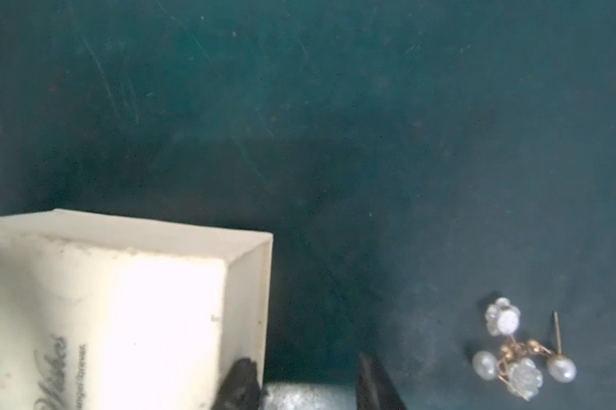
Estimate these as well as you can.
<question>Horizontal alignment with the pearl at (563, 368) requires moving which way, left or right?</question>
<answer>Right.</answer>
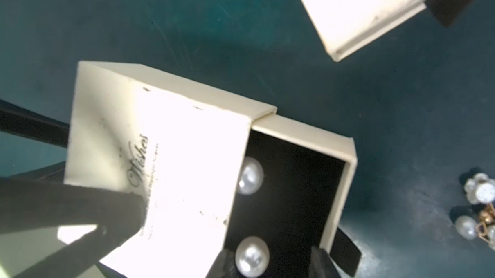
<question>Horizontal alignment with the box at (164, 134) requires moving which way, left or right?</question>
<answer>Left.</answer>
